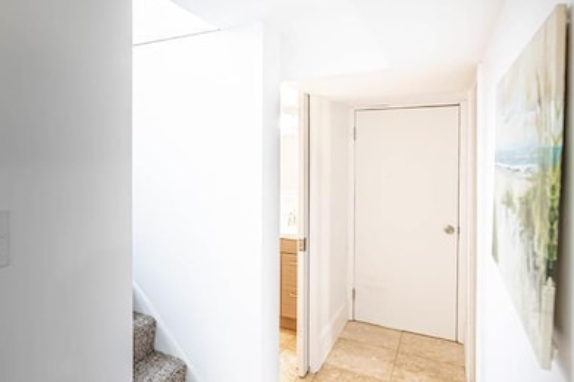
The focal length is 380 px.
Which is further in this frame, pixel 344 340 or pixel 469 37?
pixel 344 340

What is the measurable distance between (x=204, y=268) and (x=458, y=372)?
2.13 meters

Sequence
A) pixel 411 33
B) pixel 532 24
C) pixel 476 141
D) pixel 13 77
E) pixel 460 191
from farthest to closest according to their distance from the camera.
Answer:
pixel 460 191 > pixel 476 141 > pixel 411 33 > pixel 532 24 > pixel 13 77

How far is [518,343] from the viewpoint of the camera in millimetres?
1223

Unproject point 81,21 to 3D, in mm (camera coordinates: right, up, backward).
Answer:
(-512, 422, -839)

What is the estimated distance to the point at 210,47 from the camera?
192 centimetres

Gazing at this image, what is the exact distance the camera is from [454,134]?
343 centimetres

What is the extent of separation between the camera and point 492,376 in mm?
1797

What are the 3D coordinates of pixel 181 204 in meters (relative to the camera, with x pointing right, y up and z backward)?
(-0.60, -0.08, -2.08)

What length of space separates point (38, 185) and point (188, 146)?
127 centimetres

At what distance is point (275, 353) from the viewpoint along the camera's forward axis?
7.04ft

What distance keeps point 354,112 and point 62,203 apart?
312 centimetres

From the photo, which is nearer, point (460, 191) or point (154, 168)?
point (154, 168)

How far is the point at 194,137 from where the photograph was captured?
200 centimetres

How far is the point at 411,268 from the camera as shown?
144 inches

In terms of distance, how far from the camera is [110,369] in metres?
1.02

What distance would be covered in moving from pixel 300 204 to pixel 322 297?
0.81 meters

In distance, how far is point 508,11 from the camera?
1.43 metres

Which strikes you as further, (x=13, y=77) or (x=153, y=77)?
(x=153, y=77)

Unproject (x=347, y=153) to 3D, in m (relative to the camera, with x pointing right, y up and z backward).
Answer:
(0.51, 0.36, -3.64)

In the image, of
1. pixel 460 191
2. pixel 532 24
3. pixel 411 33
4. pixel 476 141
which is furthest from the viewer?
pixel 460 191

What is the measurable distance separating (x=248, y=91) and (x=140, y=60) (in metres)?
0.77

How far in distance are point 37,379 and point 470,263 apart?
285 centimetres
